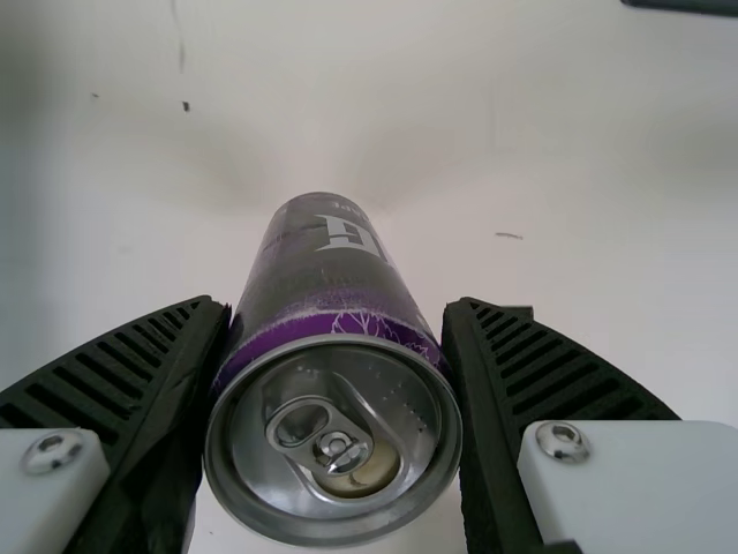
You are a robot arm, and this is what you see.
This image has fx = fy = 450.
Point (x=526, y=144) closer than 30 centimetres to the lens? no
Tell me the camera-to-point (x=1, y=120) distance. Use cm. 29.2 centimetres
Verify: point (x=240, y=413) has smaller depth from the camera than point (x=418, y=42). yes
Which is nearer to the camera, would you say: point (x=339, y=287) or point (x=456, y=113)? point (x=339, y=287)
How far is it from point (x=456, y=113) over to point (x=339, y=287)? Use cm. 28.6 centimetres
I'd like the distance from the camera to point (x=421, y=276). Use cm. 34.3 centimetres
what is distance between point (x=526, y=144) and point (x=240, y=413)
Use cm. 33.4 centimetres
